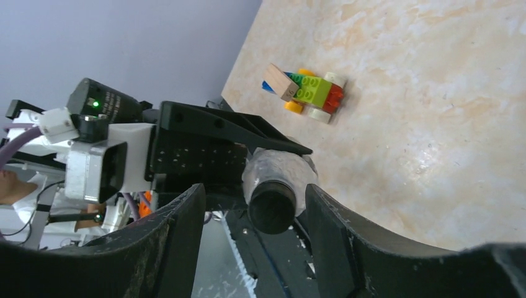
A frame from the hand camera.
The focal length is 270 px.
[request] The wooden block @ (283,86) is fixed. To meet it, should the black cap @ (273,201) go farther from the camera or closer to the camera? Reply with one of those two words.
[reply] farther
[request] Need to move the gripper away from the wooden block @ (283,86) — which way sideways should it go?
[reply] left
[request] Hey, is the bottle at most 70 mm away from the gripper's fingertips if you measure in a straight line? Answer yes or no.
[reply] yes
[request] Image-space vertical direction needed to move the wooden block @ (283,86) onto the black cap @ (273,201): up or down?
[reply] down
